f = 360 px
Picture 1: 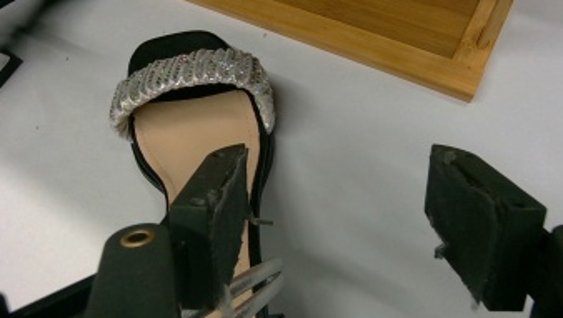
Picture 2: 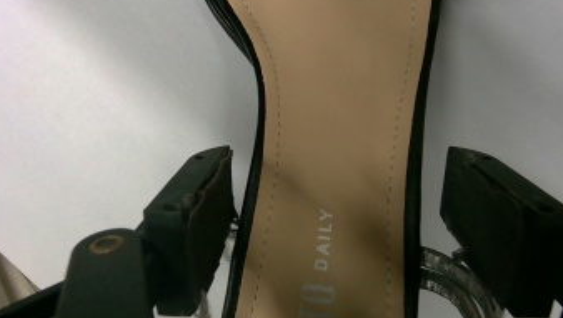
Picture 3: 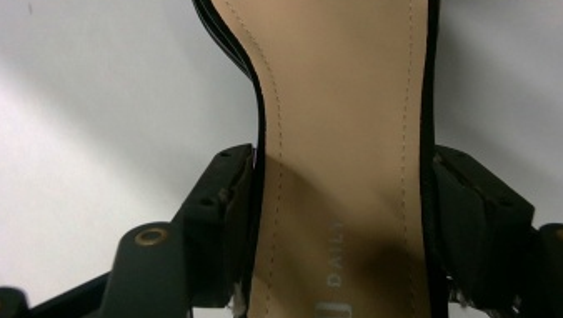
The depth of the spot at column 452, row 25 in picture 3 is 144 millimetres.
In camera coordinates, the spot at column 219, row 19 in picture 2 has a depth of 130 millimetres.
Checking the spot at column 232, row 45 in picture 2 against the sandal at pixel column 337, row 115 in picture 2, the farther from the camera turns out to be the spot at column 232, row 45 in picture 2.
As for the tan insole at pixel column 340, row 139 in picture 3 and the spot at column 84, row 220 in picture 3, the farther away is the spot at column 84, row 220 in picture 3.
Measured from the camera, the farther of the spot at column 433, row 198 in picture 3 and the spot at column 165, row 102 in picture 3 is the spot at column 165, row 102 in picture 3.
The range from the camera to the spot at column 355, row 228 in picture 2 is 97 millimetres.
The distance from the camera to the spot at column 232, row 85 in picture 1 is 230 millimetres.
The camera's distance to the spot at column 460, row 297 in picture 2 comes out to 75 millimetres.
